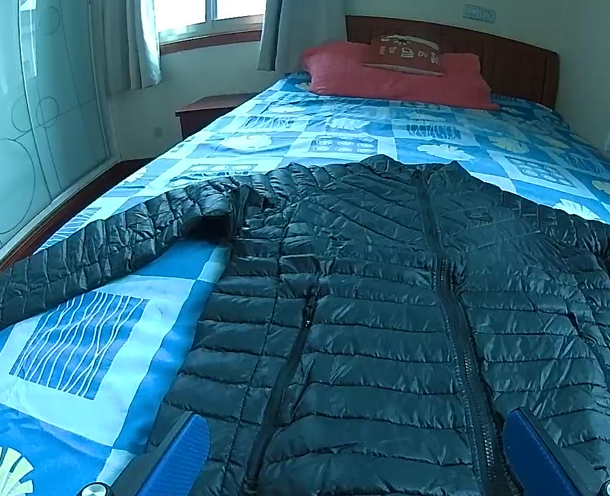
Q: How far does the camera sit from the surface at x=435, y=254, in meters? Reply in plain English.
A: The surface at x=435, y=254 sits 0.440 m from the camera.
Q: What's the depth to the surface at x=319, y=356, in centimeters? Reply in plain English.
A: Seen from the camera, the surface at x=319, y=356 lies at a depth of 30.1 cm.
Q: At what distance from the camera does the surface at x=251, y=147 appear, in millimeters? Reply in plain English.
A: From the viewpoint of this photo, the surface at x=251, y=147 is 877 mm away.
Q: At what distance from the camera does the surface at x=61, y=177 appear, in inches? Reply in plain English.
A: The camera is separated from the surface at x=61, y=177 by 77.4 in.
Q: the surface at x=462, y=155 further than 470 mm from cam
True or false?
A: true
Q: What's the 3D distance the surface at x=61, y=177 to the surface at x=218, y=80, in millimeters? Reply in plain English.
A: From the surface at x=61, y=177 to the surface at x=218, y=80 it is 1159 mm.
